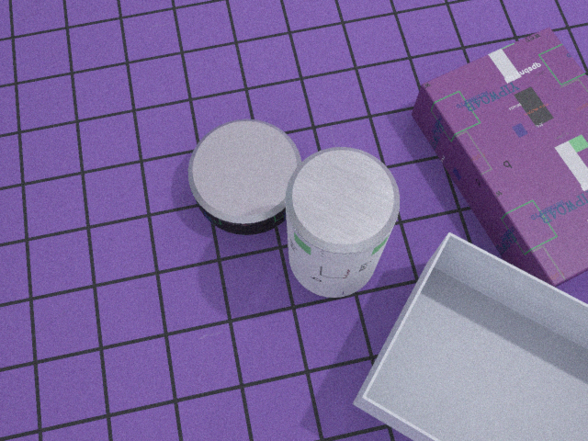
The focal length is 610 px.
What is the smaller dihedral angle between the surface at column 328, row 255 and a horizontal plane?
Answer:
About 89°.
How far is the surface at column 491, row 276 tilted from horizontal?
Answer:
About 90°.
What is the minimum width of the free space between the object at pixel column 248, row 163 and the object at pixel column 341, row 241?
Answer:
About 0.012m.
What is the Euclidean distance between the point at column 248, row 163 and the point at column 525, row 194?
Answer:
About 0.198m.
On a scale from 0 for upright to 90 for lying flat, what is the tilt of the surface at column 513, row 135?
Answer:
About 90°.
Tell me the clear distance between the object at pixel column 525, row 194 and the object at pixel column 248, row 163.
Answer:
About 0.104m.
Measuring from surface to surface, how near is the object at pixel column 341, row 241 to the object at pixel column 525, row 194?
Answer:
About 0.080m.
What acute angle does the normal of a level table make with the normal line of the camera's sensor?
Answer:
About 20°.
